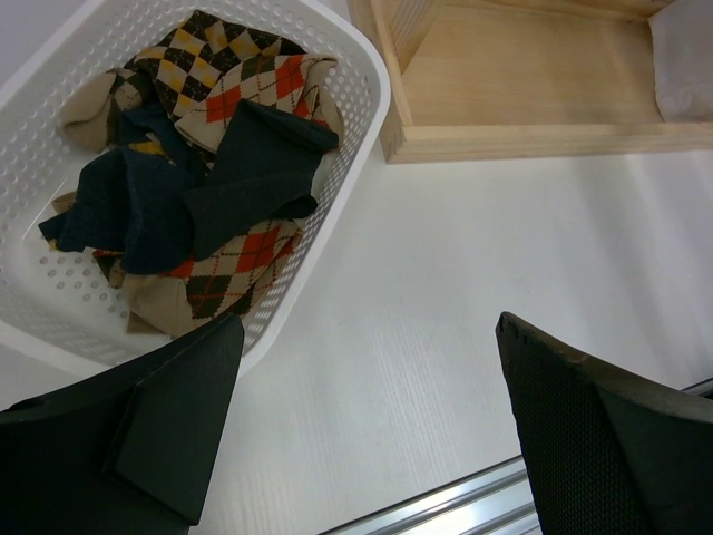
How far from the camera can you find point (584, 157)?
0.568m

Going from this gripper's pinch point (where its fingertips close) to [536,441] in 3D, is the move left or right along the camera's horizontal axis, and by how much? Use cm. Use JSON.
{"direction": "right", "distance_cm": 4.5}

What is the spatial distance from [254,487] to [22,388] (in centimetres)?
18.9

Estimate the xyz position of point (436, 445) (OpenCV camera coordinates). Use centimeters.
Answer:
(6.9, 16.5, 40.4)

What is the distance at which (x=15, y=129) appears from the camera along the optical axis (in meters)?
0.304

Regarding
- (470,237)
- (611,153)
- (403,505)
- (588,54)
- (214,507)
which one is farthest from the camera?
(588,54)

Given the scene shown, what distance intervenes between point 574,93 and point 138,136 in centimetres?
54.5

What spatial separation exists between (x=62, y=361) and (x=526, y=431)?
266 millimetres

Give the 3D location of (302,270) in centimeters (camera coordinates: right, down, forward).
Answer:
(-4.4, 0.2, 32.2)

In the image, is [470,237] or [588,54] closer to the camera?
[470,237]

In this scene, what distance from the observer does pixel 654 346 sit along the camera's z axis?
0.517 m

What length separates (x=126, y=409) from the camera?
0.081 m

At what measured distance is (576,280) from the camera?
0.507 meters

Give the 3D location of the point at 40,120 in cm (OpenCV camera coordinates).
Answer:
(-24.0, -11.0, 32.1)

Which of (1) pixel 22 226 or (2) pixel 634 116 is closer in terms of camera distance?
(1) pixel 22 226

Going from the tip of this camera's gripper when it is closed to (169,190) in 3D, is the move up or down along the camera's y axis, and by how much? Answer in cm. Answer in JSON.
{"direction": "up", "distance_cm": 7.6}

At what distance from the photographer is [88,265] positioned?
35.0 centimetres

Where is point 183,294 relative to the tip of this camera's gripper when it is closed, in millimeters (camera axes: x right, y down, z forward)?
(-139, 1, 184)

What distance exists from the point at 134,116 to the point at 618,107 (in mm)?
618

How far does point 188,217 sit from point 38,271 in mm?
130

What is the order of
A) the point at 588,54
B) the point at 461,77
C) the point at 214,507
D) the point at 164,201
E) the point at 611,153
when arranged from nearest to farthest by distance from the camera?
the point at 164,201 < the point at 214,507 < the point at 461,77 < the point at 611,153 < the point at 588,54

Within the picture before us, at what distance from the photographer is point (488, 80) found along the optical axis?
54.7 centimetres

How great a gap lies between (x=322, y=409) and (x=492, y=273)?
232 mm

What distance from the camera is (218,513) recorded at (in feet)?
1.106

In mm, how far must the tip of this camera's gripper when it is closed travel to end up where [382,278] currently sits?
285

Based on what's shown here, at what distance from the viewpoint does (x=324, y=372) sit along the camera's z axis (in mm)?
391

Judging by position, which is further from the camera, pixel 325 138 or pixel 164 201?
pixel 325 138
